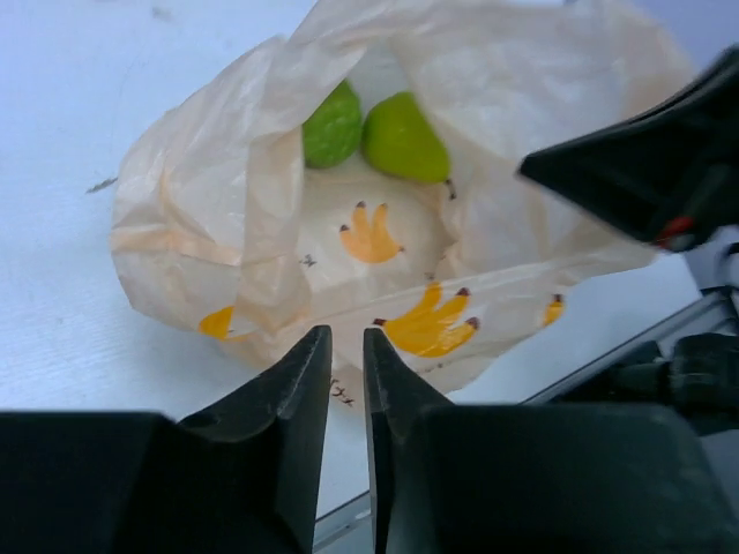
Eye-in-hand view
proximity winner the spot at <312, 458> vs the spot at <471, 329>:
the spot at <312, 458>
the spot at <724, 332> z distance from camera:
64.4 cm
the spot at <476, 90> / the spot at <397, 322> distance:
16.7 cm
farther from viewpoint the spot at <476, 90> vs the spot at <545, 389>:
the spot at <545, 389>
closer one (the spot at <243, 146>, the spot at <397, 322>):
the spot at <243, 146>
